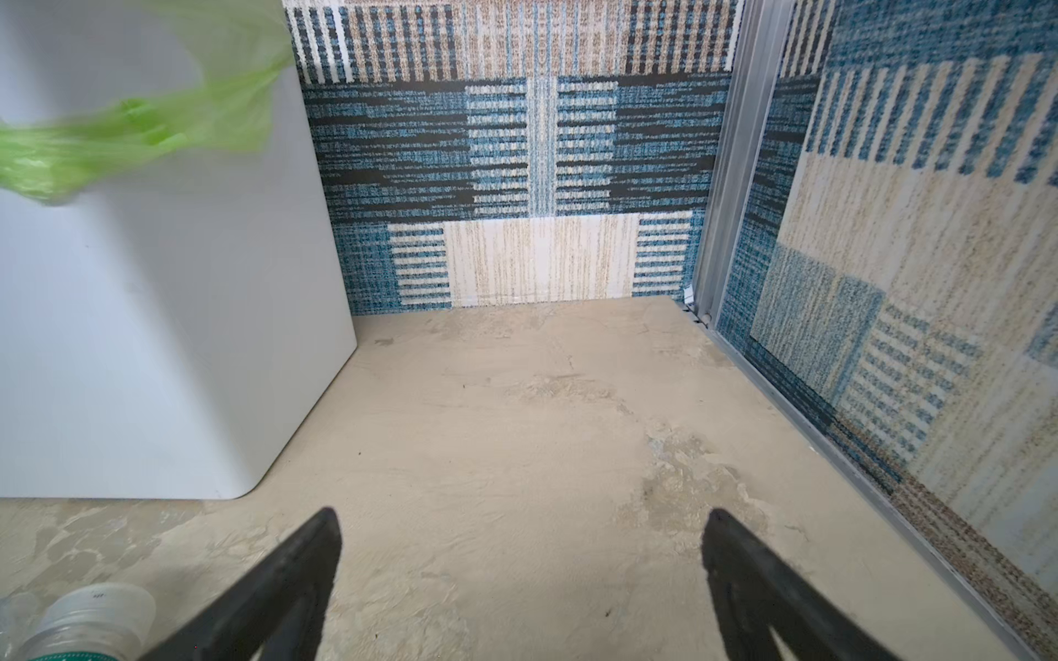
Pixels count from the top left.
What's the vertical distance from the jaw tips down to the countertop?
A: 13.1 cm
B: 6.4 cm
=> A
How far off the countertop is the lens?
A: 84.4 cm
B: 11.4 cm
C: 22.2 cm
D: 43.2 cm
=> C
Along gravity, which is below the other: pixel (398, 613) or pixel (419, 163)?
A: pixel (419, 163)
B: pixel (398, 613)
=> B
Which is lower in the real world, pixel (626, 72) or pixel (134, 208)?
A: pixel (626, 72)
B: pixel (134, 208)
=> B
